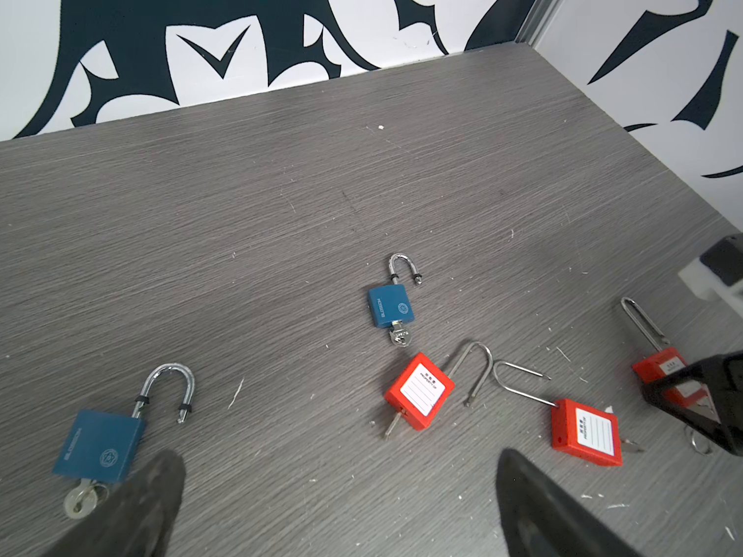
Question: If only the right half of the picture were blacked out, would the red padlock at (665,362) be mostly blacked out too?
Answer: Yes

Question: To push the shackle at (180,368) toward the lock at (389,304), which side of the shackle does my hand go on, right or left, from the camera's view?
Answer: Left

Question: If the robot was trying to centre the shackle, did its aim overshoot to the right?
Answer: Yes

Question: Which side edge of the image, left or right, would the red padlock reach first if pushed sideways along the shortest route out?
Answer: Right

